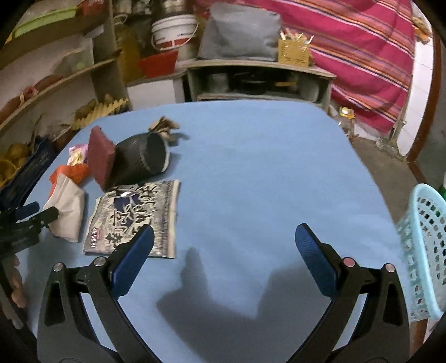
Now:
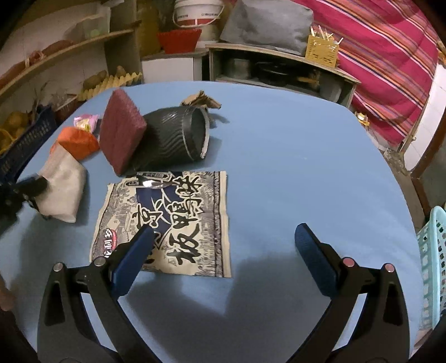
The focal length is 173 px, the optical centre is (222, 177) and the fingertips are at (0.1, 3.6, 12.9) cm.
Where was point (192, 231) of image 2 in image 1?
[146, 224]
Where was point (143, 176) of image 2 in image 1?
[118, 188]
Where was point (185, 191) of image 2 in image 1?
[145, 196]
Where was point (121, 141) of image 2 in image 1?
[101, 165]
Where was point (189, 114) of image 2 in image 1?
[145, 139]
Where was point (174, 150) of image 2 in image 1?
[138, 167]
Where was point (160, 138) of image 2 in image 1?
[128, 159]
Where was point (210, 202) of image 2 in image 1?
[162, 203]
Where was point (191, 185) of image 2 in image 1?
[150, 192]
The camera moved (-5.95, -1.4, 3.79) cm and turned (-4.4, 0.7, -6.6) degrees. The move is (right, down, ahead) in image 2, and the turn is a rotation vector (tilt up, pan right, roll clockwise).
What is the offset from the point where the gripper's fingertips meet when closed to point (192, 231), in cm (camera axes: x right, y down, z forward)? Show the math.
Match in image 1: (146, 224)
Lens distortion: too large to triangulate
Depth by eye: about 12.1 cm
Right of the camera: about -2.2 cm
Down from the camera: about 3.9 cm
From the fingertips = (right, down, depth) - fingertips = (-2.2, 3.9, 12.1) - (0.1, 3.6, 12.9) = (-2.3, 0.3, -0.8) cm
Would the fingertips close on that exact spot? maybe
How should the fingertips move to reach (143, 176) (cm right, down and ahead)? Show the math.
Match in image 1: (118, 188)
Lens distortion: too large to triangulate
Depth by eye: about 15.6 cm
Right of the camera: about -7.7 cm
Down from the camera: about -0.2 cm
From the fingertips = (right, down, depth) - fingertips = (-7.7, -0.2, 15.6) - (0.1, 3.6, 12.9) = (-7.8, -3.8, 2.7) cm
Would the fingertips close on that exact spot? no
